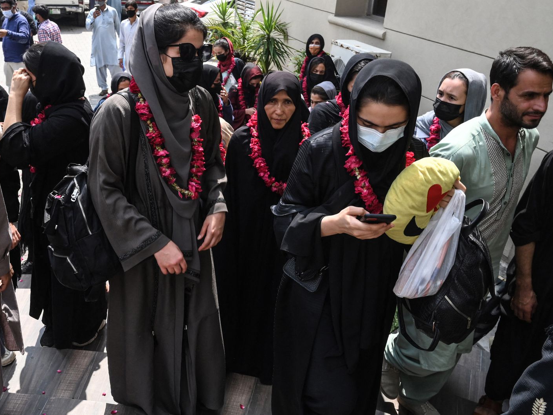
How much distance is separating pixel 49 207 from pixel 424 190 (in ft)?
5.40

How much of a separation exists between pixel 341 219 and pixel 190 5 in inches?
586

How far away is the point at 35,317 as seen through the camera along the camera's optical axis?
3.51 metres

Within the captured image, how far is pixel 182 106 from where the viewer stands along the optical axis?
250 cm

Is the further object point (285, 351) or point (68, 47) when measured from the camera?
point (68, 47)

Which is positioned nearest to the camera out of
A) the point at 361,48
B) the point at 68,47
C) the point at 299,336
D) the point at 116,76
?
the point at 299,336

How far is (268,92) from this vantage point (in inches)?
126

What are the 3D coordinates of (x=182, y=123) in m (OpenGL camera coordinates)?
(-0.44, 0.39, -2.51)

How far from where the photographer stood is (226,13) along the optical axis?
12676 millimetres

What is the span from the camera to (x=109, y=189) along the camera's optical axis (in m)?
2.33

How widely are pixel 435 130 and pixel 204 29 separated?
2.08 metres

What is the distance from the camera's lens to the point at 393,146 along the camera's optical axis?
7.27ft

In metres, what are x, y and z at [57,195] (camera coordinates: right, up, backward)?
(-0.99, 0.05, -2.43)

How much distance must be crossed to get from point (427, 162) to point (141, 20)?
1.38 m

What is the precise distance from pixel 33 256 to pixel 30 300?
0.41 meters

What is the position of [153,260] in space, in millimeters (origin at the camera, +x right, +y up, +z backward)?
(-589, -252, -2578)

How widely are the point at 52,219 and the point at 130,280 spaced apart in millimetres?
458

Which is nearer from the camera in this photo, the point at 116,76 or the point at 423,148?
the point at 423,148

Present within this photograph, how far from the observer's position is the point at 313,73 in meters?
7.18

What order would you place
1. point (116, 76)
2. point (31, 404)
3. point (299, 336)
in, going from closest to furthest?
point (299, 336), point (31, 404), point (116, 76)

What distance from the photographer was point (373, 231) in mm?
2006

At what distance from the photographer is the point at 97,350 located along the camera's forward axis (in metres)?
3.50

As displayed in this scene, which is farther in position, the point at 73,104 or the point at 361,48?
the point at 361,48
